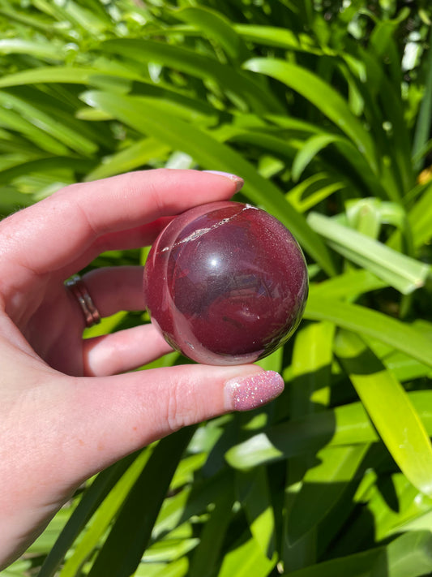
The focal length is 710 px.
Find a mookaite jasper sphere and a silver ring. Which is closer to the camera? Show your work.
Mookaite jasper sphere: pixel (226, 283), depth ≈ 20.2 cm
Silver ring: pixel (83, 300), depth ≈ 30.4 cm
Compare the depths: 20.2 < 30.4
Closer: mookaite jasper sphere
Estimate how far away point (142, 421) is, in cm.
20.8
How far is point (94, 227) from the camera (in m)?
0.267
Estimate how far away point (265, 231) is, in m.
0.212
